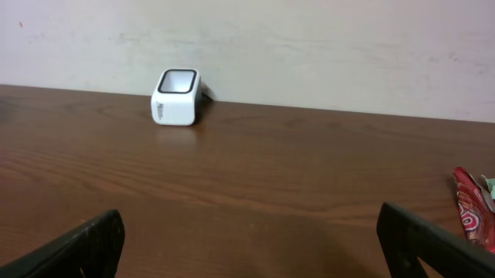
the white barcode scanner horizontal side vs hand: Left.
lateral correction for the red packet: Right.
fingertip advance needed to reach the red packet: 17.4 centimeters.
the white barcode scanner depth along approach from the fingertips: 40.0 centimeters.
